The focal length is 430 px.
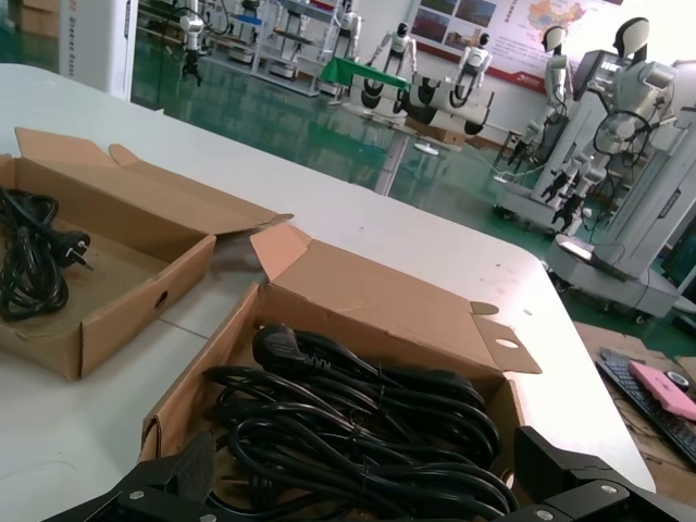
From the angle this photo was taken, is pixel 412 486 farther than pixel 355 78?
No

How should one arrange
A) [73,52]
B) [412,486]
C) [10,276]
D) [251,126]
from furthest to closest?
[251,126] → [73,52] → [10,276] → [412,486]

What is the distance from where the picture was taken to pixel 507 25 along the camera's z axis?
405.4cm

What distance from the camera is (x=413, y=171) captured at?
335.3 cm

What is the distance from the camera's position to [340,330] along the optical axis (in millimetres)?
390

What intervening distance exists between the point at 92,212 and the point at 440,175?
3.30 metres

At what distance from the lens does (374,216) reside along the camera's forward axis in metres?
0.74

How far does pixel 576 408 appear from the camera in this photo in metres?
0.45

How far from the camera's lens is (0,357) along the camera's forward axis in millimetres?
300

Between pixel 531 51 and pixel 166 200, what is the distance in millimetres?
4503

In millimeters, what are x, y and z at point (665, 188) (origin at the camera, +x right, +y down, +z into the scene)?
(1345, -318, 1798)

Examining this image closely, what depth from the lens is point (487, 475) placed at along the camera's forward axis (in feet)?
0.89

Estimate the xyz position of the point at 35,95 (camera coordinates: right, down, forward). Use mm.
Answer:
(-563, -301, 754)

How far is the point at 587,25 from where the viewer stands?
12.658 ft

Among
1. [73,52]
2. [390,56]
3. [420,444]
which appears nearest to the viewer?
[420,444]

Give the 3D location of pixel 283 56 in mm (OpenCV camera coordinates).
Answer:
(-708, -2206, 4510)

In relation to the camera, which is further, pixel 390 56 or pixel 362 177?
pixel 390 56

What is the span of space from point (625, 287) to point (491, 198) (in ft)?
5.20

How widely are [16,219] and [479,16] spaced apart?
15.311ft

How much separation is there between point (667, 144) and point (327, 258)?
195.6 cm

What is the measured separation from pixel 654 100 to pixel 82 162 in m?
2.09

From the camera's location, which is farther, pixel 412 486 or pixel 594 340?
pixel 594 340

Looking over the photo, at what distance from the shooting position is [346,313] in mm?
392
